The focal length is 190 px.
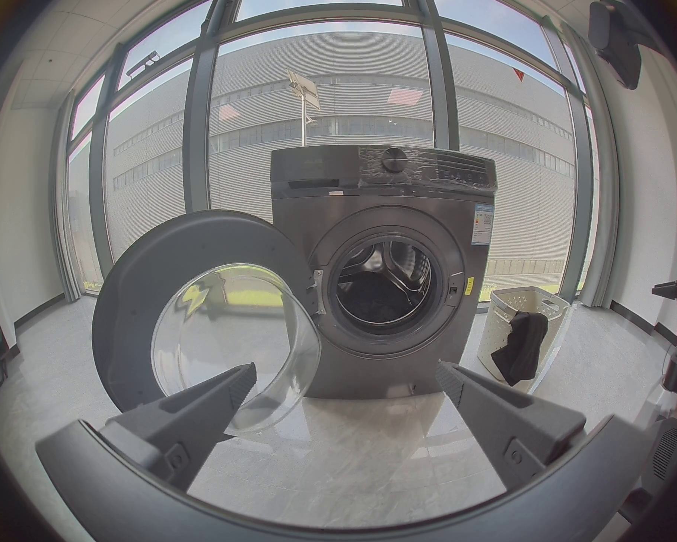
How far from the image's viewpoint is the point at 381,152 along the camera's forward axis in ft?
1.31

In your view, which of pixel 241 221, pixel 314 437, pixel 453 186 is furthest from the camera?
pixel 314 437

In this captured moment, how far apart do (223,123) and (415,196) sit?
4.213 ft

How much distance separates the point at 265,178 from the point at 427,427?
1412 mm

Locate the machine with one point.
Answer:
(390, 265)

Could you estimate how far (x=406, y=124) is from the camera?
884 millimetres

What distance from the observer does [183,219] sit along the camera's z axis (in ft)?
0.72

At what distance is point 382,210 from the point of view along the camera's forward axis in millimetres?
443

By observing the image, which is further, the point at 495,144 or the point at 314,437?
the point at 495,144

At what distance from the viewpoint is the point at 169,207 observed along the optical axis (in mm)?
1025

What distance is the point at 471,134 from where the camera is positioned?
817mm

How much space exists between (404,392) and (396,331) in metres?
0.28

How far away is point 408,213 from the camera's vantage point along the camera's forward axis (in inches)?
17.44

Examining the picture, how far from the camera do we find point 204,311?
0.841ft

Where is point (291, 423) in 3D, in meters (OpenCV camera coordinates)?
(-0.169, 0.541, 0.571)

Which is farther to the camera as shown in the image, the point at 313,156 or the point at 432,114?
the point at 432,114

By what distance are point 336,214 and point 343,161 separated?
12.6 cm

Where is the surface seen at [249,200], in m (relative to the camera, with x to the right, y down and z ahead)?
(-0.542, -0.428, 1.076)
